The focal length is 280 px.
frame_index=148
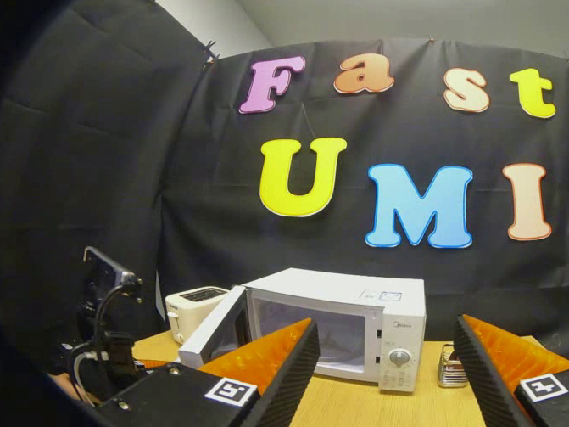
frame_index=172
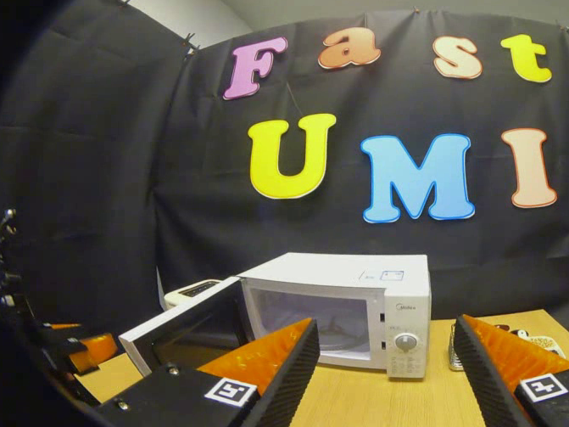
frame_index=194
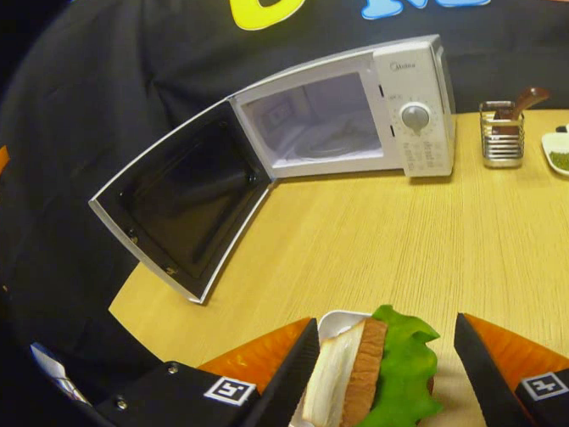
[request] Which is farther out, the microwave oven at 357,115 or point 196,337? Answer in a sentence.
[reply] Looking at the microwave oven at 357,115 and point 196,337, the one further back is the microwave oven at 357,115.
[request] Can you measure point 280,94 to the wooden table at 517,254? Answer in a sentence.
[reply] Point 280,94 and the wooden table at 517,254 sit about 51.6 centimeters from each other.
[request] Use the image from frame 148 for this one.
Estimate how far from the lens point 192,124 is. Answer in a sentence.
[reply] The distance between the lens and point 192,124 is 119.4 centimeters.
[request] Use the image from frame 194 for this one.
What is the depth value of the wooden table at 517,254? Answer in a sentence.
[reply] The wooden table at 517,254 has a depth from the camera of 21.7 centimeters.
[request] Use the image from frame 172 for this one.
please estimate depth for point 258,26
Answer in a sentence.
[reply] By my estimate, point 258,26 is 214.6 centimeters from the camera.
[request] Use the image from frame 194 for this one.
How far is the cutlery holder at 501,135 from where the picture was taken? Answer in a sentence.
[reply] Along the camera's viewing axis, the cutlery holder at 501,135 is 30.4 centimeters out.
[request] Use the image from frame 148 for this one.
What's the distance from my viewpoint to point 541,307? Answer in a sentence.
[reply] Looking through the camera, point 541,307 is about 53.2 centimeters away.
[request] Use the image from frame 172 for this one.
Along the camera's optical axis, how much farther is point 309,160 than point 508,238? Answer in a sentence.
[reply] How much farther point 309,160 is than point 508,238 from the camera: 27.7 centimeters.
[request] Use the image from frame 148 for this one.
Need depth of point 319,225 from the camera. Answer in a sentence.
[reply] The camera sees point 319,225 at a depth of 90.6 centimeters.
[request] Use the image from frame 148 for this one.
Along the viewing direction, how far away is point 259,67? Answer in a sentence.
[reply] Point 259,67 lies at roughly 112.7 centimeters from the camera.
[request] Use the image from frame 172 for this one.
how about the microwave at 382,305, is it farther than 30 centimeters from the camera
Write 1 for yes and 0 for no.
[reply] 1
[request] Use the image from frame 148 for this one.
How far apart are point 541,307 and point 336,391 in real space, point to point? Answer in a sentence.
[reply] The distance from point 541,307 to point 336,391 is 73.1 centimeters.
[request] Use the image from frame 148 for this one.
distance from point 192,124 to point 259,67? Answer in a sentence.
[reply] The Euclidean distance from point 192,124 to point 259,67 measures 42.8 centimeters.
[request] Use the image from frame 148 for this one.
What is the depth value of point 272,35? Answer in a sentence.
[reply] The depth at point 272,35 is 229.6 centimeters.
